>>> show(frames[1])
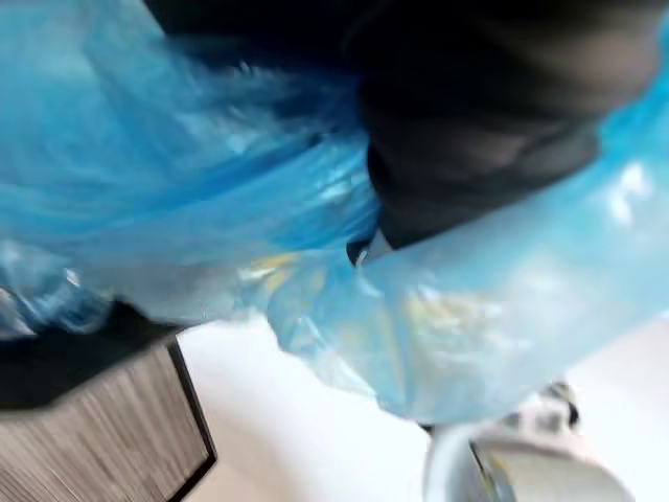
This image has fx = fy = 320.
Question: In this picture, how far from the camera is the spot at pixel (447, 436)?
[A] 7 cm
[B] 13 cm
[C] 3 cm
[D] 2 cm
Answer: B

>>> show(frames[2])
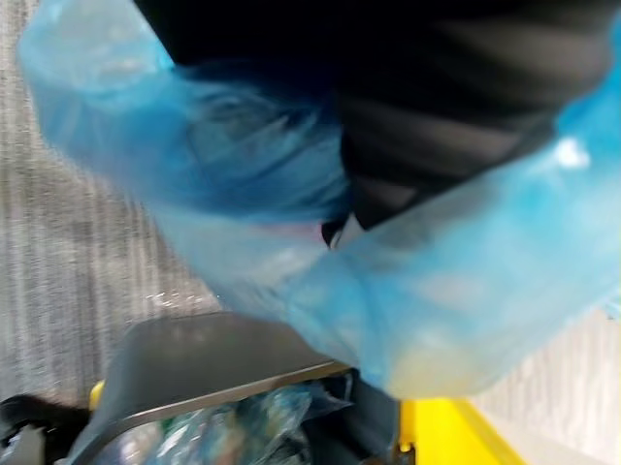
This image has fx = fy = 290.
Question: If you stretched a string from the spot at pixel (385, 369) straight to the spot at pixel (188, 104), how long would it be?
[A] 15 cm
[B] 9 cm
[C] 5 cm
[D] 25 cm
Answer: B

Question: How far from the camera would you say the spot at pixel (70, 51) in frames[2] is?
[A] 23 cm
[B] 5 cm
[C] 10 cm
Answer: C

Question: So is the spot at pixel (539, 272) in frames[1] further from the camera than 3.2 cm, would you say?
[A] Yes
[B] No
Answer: A

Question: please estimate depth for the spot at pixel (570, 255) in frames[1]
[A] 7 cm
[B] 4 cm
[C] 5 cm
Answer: A

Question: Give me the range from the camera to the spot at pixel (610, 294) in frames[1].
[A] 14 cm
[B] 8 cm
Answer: B

